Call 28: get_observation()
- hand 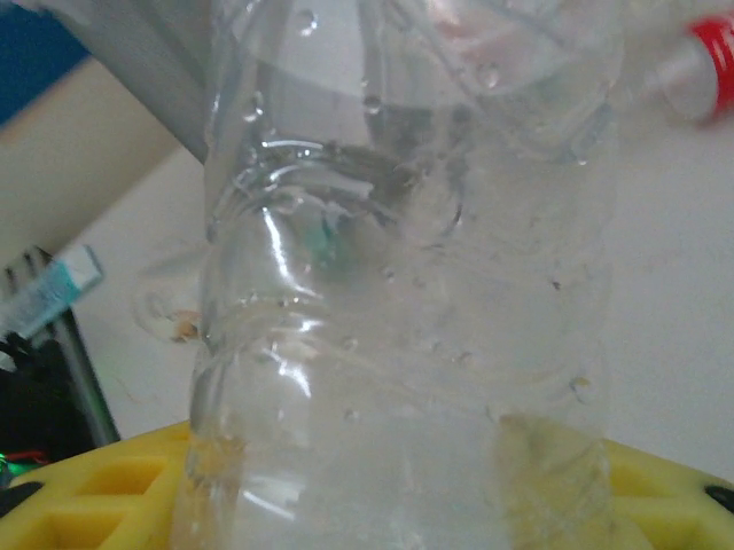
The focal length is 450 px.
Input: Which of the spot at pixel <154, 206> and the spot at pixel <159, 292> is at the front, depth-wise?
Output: The spot at pixel <159, 292>.
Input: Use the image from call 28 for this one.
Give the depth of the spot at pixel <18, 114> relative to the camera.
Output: Roughly 534 mm.
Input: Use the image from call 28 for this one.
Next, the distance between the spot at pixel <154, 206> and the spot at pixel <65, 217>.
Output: Roughly 174 mm.
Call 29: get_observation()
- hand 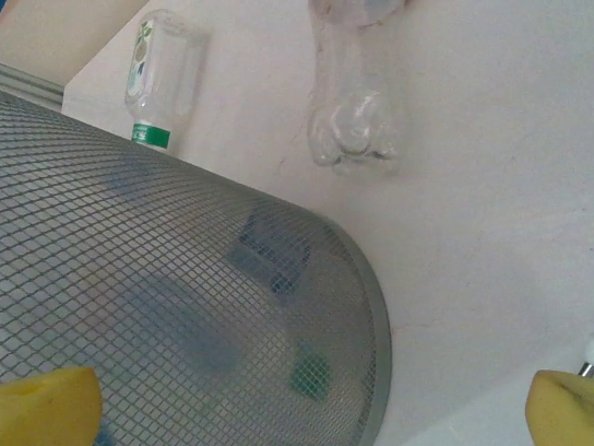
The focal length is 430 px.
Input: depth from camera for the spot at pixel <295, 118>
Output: Roughly 349 mm.
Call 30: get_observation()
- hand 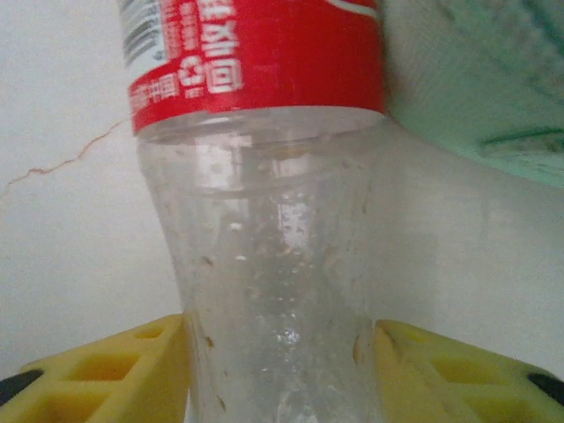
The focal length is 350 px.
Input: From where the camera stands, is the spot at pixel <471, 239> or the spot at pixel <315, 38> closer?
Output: The spot at pixel <315, 38>.
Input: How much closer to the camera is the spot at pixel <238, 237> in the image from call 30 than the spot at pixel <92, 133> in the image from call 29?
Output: 115 mm.
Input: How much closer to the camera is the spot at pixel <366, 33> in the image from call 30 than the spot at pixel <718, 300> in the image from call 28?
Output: 182 mm.
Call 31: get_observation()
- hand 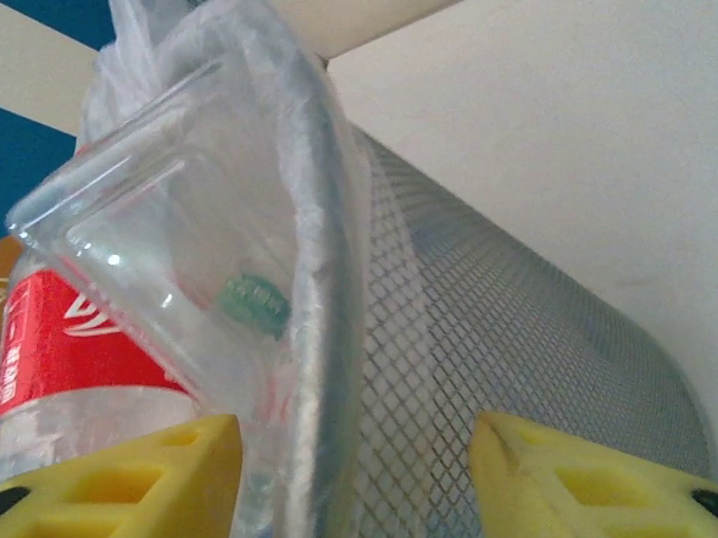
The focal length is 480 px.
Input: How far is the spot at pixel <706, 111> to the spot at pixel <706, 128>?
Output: Roughly 12 mm.
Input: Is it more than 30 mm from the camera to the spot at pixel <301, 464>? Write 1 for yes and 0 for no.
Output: 1
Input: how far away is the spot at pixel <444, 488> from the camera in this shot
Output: Roughly 96 mm.
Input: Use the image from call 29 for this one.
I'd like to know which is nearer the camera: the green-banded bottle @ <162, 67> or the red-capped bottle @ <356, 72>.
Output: The red-capped bottle.
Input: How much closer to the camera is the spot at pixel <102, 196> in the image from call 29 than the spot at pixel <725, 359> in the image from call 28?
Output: 70 mm.
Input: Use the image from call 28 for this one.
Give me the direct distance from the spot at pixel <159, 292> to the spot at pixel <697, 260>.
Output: Roughly 368 mm.
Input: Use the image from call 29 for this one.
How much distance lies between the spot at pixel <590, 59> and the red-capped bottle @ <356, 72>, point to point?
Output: Roughly 140 mm.
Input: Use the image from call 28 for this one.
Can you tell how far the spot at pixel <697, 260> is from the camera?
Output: Roughly 268 mm.
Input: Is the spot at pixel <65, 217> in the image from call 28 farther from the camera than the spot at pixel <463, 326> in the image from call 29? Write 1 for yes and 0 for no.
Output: 1
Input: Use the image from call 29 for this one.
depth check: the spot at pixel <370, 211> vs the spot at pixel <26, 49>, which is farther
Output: The spot at pixel <26, 49>.
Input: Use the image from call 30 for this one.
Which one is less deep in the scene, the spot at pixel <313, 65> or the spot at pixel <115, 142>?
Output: The spot at pixel <313, 65>.
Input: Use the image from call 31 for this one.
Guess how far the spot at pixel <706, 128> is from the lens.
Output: Roughly 297 mm.
